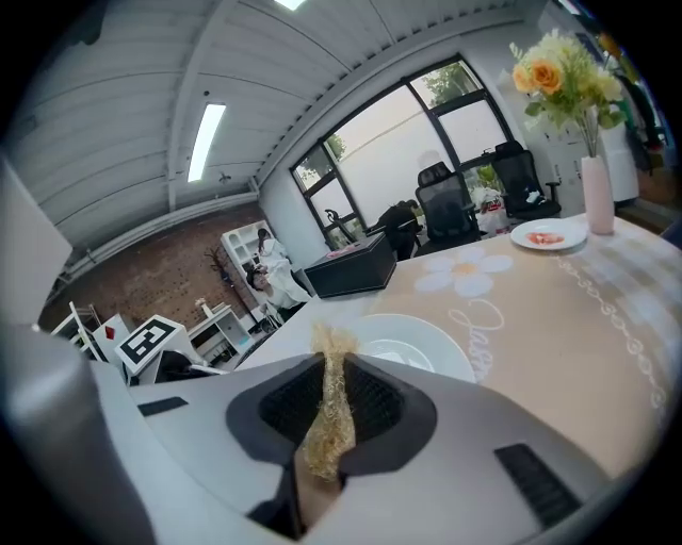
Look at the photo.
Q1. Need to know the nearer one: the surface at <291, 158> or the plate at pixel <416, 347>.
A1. The plate at pixel <416, 347>.

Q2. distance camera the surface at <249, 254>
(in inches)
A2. 116.9 in.

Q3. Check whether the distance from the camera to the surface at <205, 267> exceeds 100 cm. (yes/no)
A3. Yes.

